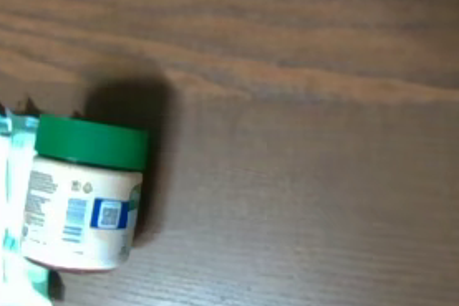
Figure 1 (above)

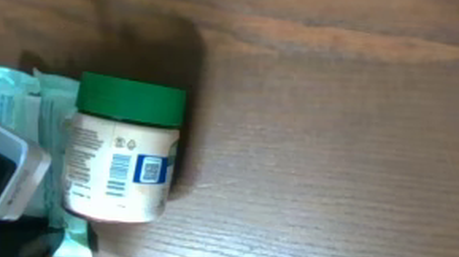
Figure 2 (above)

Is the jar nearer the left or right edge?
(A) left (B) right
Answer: A
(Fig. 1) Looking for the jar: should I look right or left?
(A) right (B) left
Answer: B
